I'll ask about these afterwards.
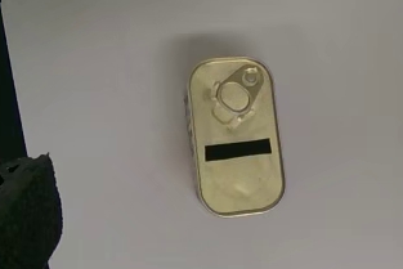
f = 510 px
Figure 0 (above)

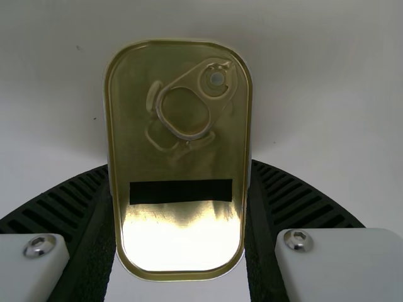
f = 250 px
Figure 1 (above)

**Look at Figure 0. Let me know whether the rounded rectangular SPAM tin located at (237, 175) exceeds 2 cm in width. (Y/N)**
Y

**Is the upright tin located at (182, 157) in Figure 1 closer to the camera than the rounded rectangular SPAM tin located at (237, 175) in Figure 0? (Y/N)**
Y

